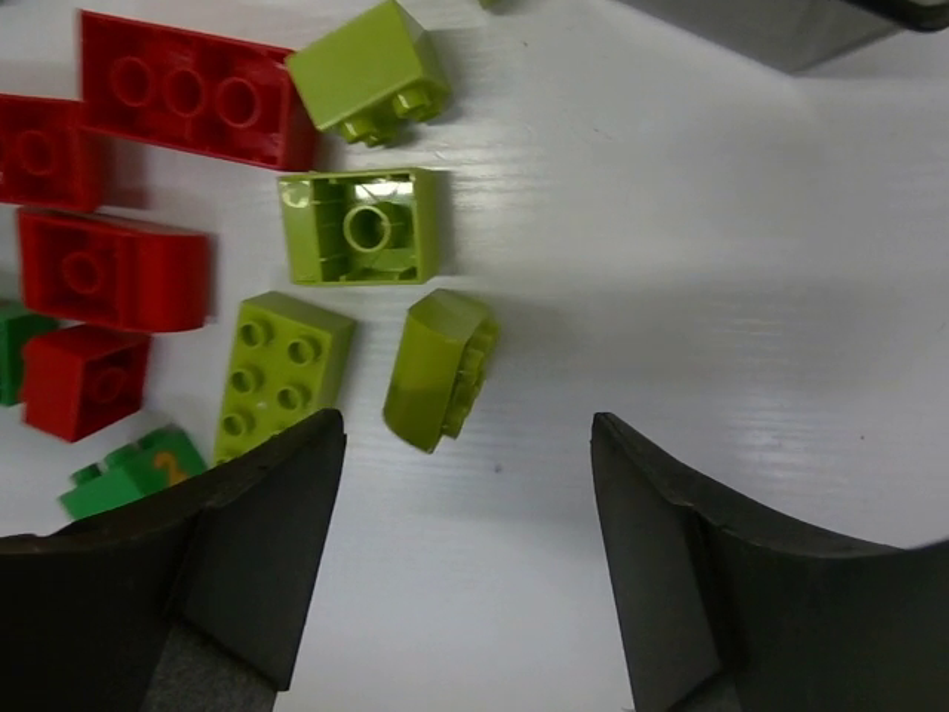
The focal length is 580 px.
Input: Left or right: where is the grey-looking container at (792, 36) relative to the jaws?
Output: With the gripper as reference, the grey-looking container at (792, 36) sits to the right.
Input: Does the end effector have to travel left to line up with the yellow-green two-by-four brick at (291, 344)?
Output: yes
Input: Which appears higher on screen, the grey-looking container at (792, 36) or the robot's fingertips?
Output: The grey-looking container at (792, 36) is higher in the photo.
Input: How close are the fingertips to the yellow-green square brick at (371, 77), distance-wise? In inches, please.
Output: The yellow-green square brick at (371, 77) is located 3.5 in from the end effector's fingertips.
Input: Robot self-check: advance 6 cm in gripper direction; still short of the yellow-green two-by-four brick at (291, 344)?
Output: no
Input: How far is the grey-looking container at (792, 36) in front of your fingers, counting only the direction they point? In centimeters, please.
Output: Along where the gripper points, the separation between its tips and the grey-looking container at (792, 36) is 5.3 cm.
